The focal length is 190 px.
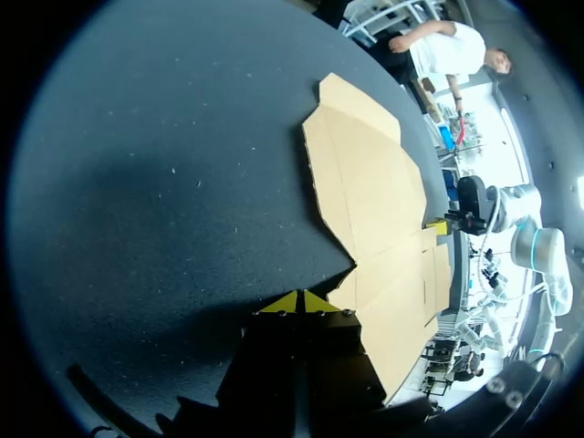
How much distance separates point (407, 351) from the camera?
202 mm

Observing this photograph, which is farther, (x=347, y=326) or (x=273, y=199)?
(x=273, y=199)

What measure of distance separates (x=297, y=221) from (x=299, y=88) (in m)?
0.12

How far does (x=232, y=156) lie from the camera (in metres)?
0.09

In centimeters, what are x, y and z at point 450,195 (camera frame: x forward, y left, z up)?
(304.5, -308.8, 61.6)

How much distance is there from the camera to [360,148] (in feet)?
0.56

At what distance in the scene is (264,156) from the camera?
4.13 inches

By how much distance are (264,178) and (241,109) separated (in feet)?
0.16

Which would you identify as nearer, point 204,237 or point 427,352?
point 204,237

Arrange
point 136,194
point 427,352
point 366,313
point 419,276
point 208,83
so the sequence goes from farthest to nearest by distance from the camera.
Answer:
point 427,352
point 419,276
point 366,313
point 208,83
point 136,194

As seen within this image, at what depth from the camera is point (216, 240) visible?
83mm

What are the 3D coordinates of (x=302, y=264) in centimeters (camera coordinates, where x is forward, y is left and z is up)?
(11.2, -0.1, -2.3)

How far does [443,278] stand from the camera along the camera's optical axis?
0.905 ft

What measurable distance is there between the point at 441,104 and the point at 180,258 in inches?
198.73

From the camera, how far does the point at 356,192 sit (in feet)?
0.50

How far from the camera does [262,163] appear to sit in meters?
0.10

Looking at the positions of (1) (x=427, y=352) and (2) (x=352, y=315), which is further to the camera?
(1) (x=427, y=352)

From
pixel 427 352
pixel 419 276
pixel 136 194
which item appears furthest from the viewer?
pixel 427 352

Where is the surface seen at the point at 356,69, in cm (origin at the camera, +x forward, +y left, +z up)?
(22.6, -9.1, 25.3)

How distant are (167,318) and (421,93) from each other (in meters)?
1.57

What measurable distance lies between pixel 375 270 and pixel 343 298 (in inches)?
1.91

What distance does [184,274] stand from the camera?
0.235 ft

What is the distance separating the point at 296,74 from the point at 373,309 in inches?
8.84
